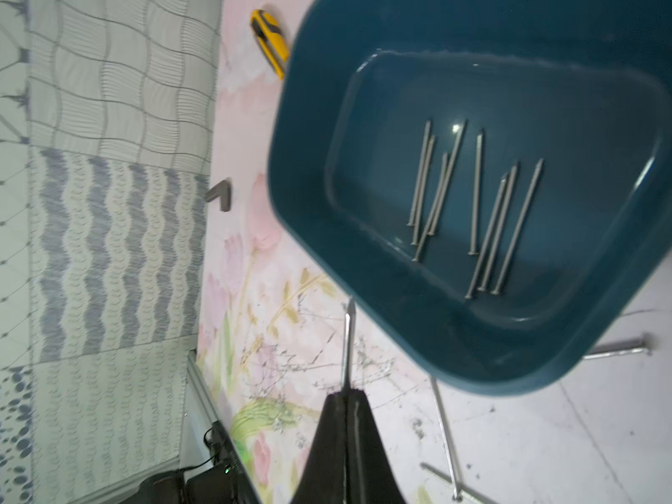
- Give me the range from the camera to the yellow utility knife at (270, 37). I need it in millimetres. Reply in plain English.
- The yellow utility knife at (270, 37) has a depth from the camera of 346 mm.
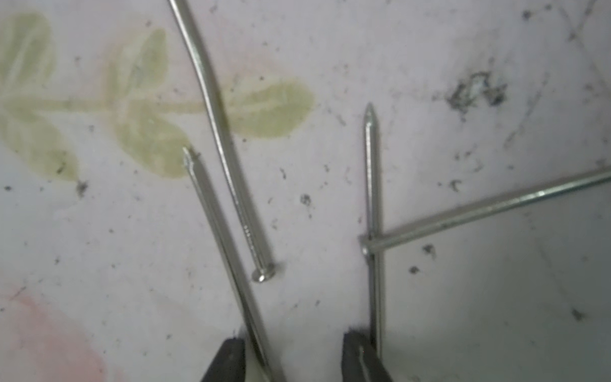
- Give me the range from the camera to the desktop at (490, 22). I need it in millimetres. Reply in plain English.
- The desktop at (490, 22) has a depth from the camera of 77 mm.
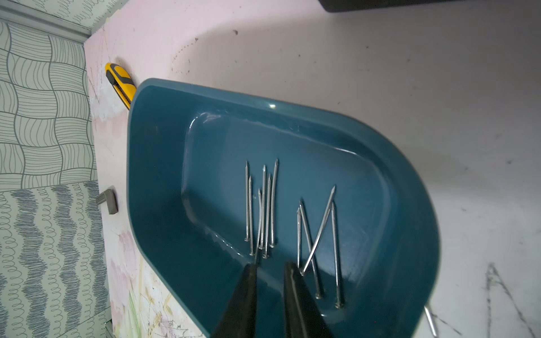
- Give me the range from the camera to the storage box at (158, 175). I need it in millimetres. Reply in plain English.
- The storage box at (158, 175) has a depth from the camera of 219 mm.
